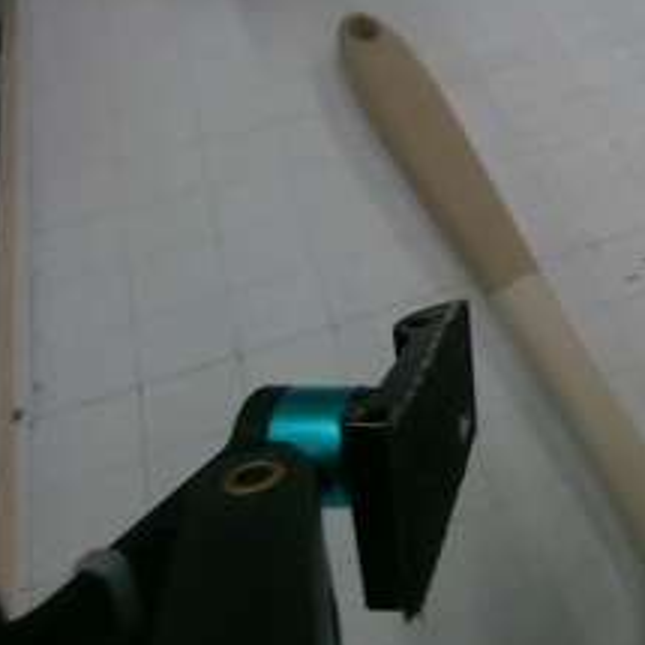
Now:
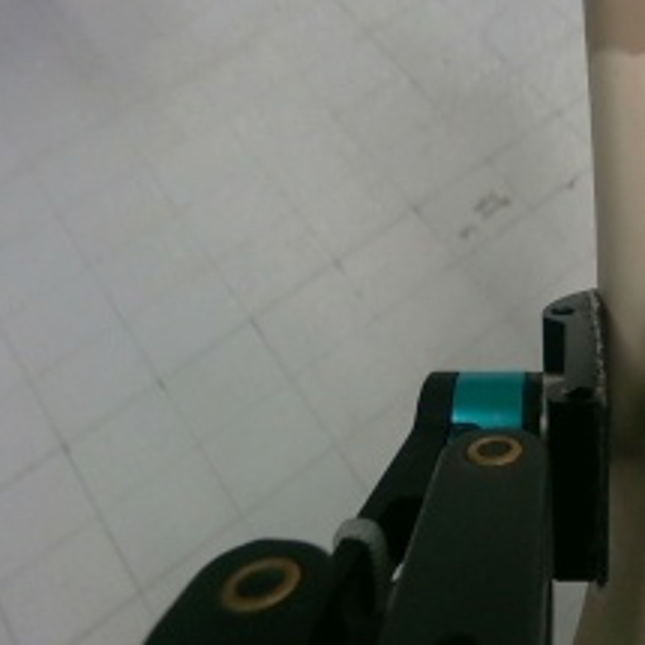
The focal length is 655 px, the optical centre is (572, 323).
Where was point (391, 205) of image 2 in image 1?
[571, 236]
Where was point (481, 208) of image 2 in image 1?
out of view
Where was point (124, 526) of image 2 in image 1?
hidden
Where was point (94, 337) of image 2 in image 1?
[290, 272]
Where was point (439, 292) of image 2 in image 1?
[596, 321]
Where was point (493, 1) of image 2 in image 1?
out of view
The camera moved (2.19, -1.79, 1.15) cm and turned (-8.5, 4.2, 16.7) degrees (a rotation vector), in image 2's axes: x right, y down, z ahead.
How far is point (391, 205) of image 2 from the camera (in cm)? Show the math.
Same point in image 1: (571, 236)
Lens distortion: small
Without the rotation = (571, 236) rotated by (8.5, -4.2, -16.7) degrees = (482, 146)
Shift in x = 482 - 391 = 91 px
Pixels from centre = 482 - 572 = -90 px
Depth = (focal length · move right - pixels from centre · move ahead) / shift = (655 · 2.19 - (-90) · 1.15) / 91 = (1434.45 - (-103.5)) / 91 = 1537.95 / 91 = 16.9 cm
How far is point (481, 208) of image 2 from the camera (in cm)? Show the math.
Same point in image 1: out of view, so can't triangulate
Estimated depth ≈ 16.7 cm
